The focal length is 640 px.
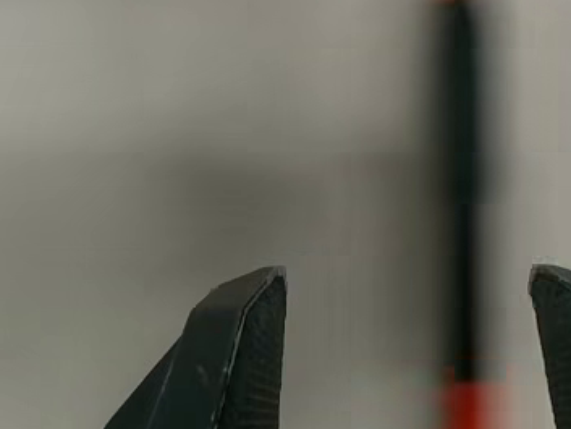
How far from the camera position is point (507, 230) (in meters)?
0.14

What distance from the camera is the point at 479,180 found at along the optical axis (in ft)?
0.46

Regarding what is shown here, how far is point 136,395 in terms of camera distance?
0.07 metres

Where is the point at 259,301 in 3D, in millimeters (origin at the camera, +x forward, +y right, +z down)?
(88, -3, 12)

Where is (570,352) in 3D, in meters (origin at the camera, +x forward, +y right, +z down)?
(0.084, 0.039, 0.019)

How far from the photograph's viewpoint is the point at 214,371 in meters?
0.07

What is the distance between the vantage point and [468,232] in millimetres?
137

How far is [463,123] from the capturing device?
0.14m

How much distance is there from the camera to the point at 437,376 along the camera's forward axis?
13.0cm

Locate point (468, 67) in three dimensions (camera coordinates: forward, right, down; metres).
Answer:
(0.142, 0.041, -0.033)

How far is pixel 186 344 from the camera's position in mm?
75

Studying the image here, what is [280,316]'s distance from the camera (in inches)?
4.48
